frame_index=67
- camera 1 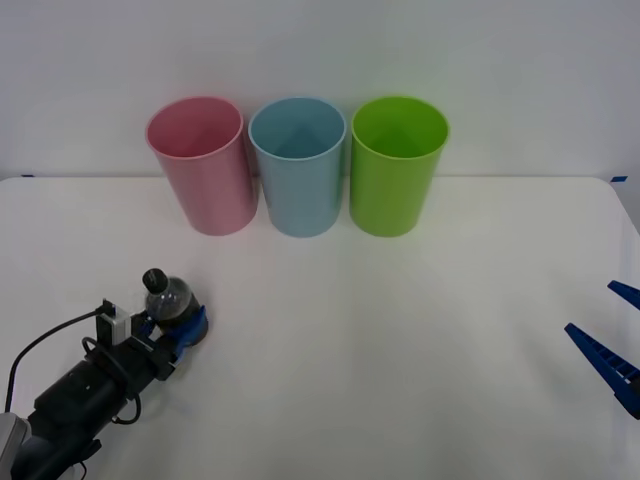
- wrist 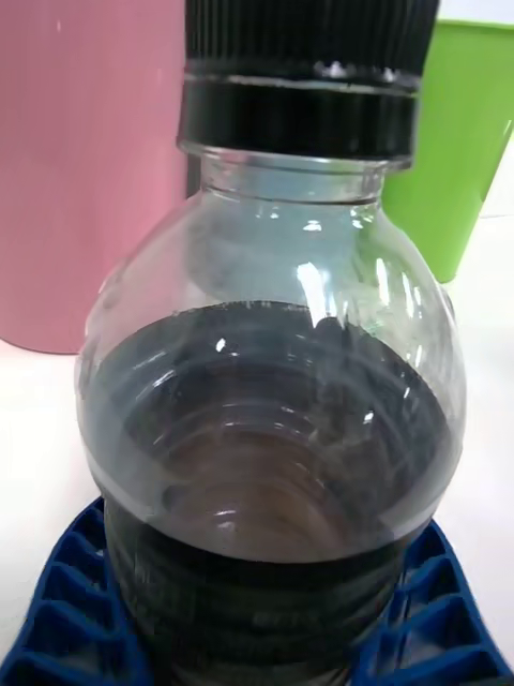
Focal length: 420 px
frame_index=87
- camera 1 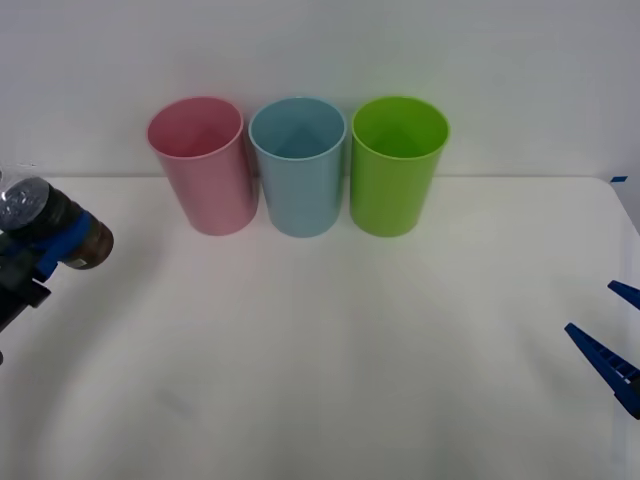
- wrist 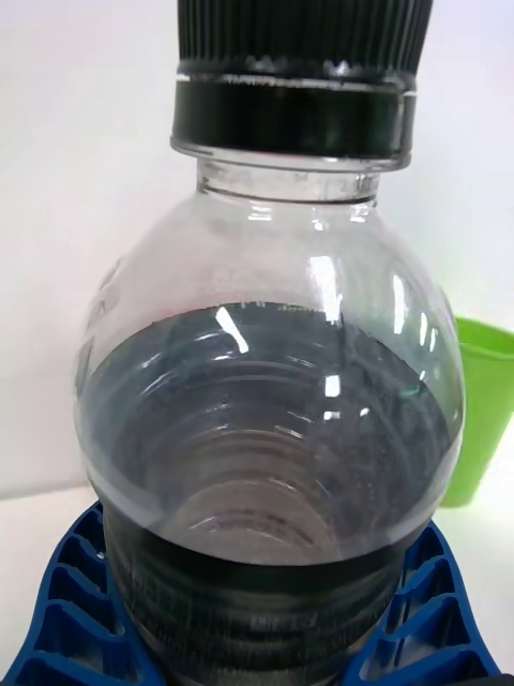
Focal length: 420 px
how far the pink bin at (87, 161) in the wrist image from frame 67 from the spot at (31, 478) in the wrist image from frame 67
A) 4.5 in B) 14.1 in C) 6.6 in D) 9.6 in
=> C) 6.6 in
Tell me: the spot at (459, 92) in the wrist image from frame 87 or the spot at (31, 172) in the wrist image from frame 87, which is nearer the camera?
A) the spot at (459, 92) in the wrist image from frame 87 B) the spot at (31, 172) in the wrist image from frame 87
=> B) the spot at (31, 172) in the wrist image from frame 87
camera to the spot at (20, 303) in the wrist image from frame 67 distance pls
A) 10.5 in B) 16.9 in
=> A) 10.5 in
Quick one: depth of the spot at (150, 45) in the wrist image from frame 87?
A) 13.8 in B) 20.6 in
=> A) 13.8 in
